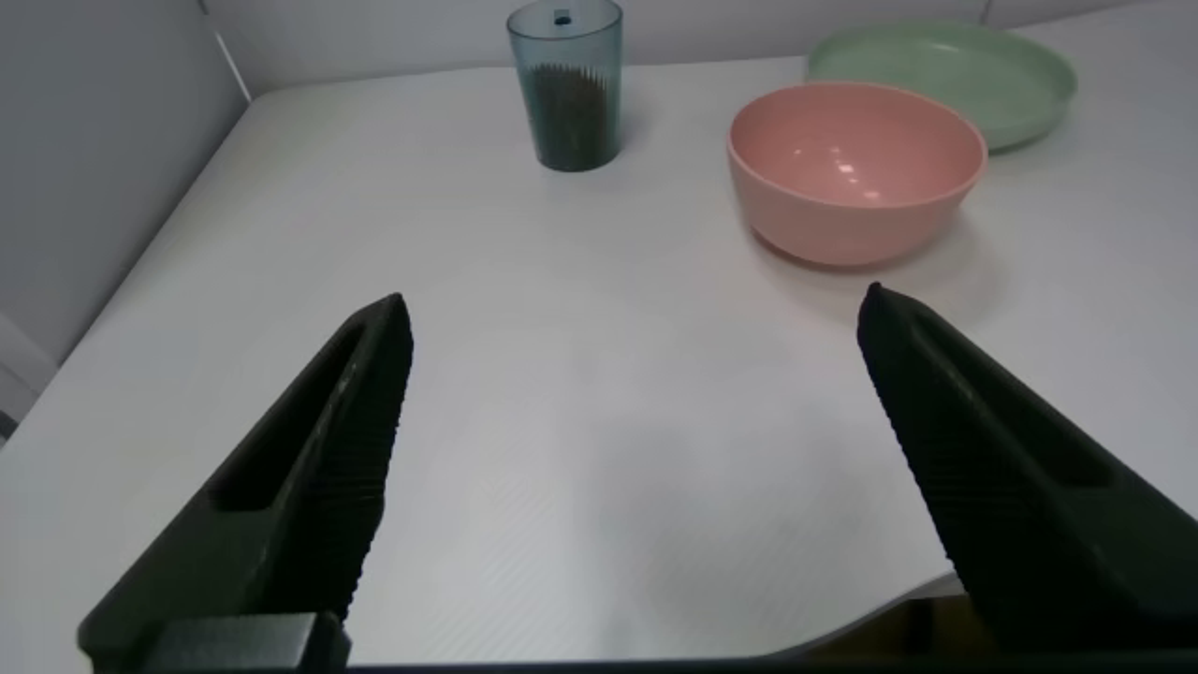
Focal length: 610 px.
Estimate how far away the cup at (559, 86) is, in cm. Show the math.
Physical size ≈ 7.4 cm
Edge pixels: (521, 86), (620, 86)
Apparent size = 620 − 521 = 99 px
Distance from the camera = focal length × physical size / apparent size = 610 × 7.4 / 99 = 45.6 cm
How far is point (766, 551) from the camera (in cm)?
26.8
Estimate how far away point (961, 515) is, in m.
0.09
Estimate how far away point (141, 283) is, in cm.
43.9
